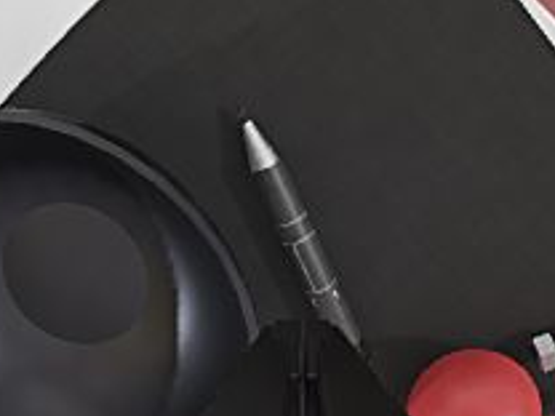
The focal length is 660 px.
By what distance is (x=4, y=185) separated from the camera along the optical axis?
9.78 inches

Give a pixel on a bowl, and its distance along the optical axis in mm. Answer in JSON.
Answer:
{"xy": [33, 308], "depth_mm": 271}

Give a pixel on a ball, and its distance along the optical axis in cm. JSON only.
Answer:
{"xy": [478, 412], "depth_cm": 23.1}

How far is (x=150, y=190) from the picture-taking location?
238 millimetres

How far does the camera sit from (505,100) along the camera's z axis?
243mm

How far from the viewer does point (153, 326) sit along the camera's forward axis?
0.888 feet

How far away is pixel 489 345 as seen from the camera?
0.28m

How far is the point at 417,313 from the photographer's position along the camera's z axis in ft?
0.90

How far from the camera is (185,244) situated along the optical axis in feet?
0.81

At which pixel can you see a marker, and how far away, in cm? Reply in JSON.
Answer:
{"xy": [297, 236], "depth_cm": 24.8}
